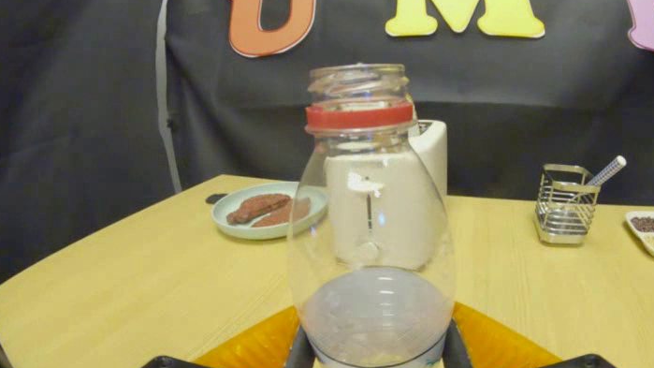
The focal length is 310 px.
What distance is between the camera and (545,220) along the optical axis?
315 mm

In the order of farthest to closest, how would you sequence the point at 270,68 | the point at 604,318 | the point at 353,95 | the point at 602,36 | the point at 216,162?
the point at 216,162, the point at 270,68, the point at 602,36, the point at 604,318, the point at 353,95

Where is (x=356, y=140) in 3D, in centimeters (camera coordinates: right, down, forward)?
(0.8, -1.4, 8.8)

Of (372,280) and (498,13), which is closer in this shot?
(372,280)

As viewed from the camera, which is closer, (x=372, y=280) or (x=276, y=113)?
(x=372, y=280)

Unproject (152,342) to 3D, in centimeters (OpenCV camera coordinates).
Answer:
(-19.9, 19.1, 24.9)

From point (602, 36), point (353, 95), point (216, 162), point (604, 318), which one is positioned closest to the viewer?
point (353, 95)

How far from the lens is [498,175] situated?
1.804 feet

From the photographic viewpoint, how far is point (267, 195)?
1.953 feet

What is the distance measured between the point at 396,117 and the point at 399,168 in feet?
0.056

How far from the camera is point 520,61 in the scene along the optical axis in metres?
0.464

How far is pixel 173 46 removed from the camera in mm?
898

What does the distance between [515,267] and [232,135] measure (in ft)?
2.654

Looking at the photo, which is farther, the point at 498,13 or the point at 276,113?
the point at 276,113

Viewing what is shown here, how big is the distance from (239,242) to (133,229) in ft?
0.993

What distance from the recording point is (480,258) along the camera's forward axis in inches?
12.83

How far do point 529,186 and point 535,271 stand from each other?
321mm

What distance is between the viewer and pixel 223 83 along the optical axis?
2.777 ft

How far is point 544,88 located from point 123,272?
2.746ft

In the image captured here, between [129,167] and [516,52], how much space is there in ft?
3.704

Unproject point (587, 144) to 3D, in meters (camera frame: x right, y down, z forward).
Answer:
(0.506, -0.094, 0.440)

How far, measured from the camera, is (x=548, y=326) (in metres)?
0.195

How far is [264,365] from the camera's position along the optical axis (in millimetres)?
90
